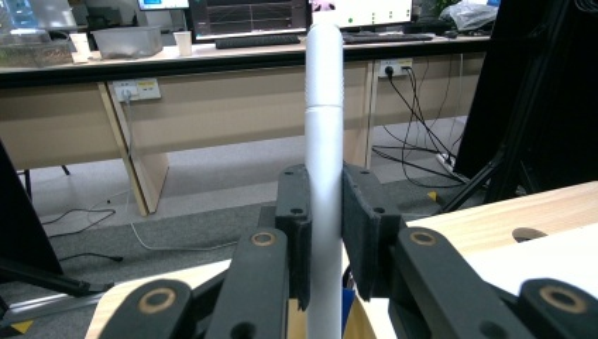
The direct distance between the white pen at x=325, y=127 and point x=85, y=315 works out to 1.4 m.
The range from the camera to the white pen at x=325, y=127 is 0.1 m.
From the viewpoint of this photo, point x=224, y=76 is 1.4 m away.
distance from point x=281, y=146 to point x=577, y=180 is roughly 1.7 m
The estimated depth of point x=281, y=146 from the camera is 2.4 m.
